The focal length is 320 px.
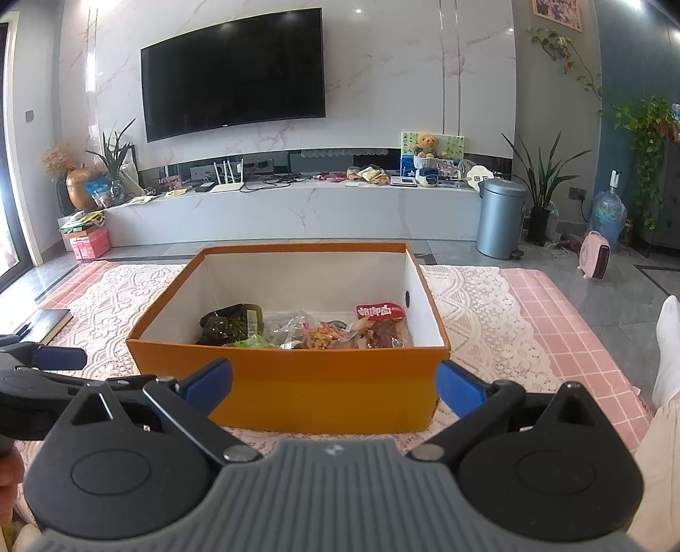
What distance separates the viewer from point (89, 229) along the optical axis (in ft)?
5.327

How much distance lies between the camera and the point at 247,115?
5.108ft

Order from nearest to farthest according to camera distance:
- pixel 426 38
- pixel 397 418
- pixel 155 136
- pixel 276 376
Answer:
pixel 276 376
pixel 397 418
pixel 426 38
pixel 155 136

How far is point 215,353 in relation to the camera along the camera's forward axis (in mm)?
236

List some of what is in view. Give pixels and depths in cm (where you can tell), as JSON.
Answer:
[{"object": "red packet", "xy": [378, 311]}, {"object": "dark green packet", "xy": [232, 324], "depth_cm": 38.7}]

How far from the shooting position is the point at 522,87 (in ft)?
4.599

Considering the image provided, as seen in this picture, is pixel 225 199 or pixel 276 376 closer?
pixel 276 376

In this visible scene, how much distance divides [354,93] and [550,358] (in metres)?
1.686

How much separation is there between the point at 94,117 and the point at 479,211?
8.897 ft

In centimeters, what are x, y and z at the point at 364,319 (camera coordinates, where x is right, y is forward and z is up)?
(3.3, 37.7, -4.0)

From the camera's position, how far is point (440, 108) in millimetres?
1552

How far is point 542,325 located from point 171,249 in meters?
1.889

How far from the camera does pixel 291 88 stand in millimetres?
1467

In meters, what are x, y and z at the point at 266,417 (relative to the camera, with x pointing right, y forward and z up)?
(-0.066, 0.277, -0.123)

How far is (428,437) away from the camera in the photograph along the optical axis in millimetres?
278

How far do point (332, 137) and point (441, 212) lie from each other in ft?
2.465

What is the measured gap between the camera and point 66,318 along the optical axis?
43.9 cm

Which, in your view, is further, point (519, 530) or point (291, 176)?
point (291, 176)
